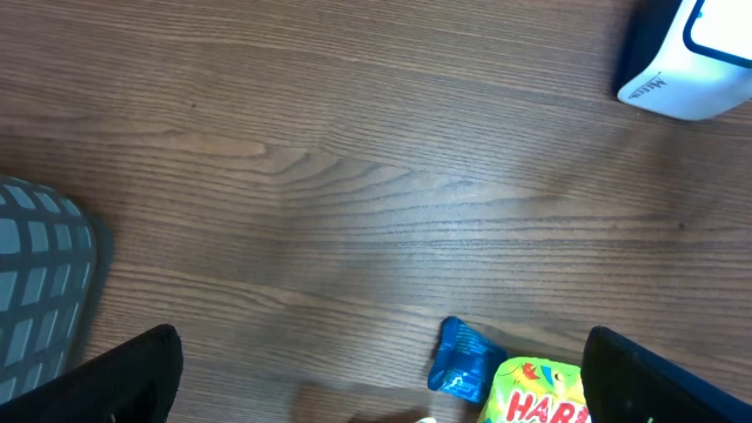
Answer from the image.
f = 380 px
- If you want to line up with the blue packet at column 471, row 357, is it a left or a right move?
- It's right for the blue packet at column 471, row 357.
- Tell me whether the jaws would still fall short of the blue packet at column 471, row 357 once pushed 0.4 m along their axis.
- no
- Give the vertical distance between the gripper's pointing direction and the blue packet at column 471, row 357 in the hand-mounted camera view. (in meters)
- Go 0.17 m down.
